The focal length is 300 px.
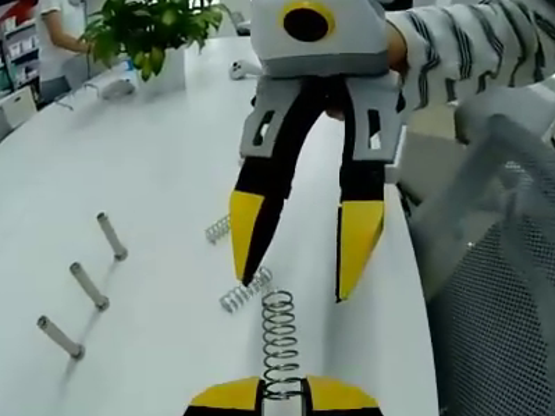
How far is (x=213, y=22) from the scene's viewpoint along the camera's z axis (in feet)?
2.302

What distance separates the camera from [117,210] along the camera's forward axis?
0.349 m

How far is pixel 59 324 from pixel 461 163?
1.466 ft

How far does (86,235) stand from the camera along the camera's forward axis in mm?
314

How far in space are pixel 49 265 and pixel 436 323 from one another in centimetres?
44.5

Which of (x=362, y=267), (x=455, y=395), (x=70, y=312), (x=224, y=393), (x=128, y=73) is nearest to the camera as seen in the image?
(x=224, y=393)

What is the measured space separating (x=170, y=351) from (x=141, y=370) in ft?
0.102

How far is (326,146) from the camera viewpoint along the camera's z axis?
0.458 m

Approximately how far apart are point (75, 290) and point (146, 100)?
0.601 meters

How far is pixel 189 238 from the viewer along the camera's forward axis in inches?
12.08

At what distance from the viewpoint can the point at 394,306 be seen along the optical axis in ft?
0.781

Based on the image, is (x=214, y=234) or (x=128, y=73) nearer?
(x=214, y=234)

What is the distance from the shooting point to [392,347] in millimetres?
209

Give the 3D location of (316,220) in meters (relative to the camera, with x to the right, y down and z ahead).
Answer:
(0.043, 0.014, 0.326)

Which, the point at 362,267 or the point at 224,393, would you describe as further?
the point at 362,267

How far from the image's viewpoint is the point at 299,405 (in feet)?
0.577

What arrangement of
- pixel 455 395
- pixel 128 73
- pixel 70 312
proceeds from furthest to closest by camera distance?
pixel 128 73, pixel 70 312, pixel 455 395

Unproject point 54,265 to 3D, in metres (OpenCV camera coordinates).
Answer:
(-0.271, 0.059, 0.278)

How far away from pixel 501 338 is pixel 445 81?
223 millimetres

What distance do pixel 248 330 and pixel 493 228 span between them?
9.58 inches

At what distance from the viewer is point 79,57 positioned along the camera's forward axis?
1.041 m

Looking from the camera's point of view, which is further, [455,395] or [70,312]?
[70,312]

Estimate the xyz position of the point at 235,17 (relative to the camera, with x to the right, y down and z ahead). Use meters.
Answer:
(-0.540, -2.430, 3.145)
